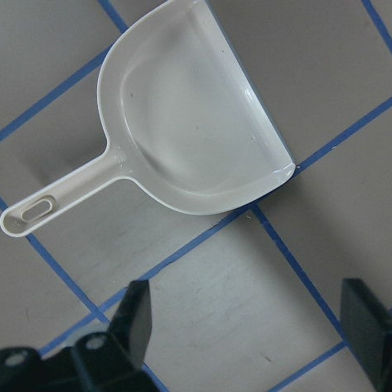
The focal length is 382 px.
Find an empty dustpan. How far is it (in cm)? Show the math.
Position in the image: (188, 122)
Edge pixels: (1, 216), (249, 80)
Apparent span = √((249 - 1)² + (216 - 80)²) = 283 px
True span ≈ 29.6 cm
Distance from the camera = focal length · true span / apparent span = 382 · 29.6 / 283 = 40.0 cm
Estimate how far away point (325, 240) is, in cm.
48.8
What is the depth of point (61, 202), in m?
0.381
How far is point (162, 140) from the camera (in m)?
0.445
